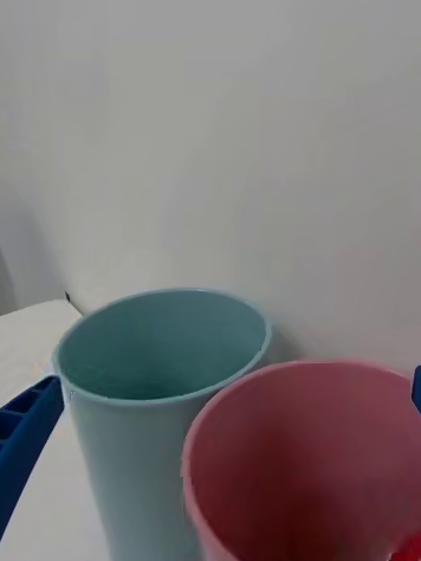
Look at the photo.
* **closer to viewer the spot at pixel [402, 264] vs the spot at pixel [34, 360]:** The spot at pixel [402, 264].
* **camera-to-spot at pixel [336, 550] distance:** 34.9 cm.
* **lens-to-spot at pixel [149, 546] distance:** 35.6 cm.
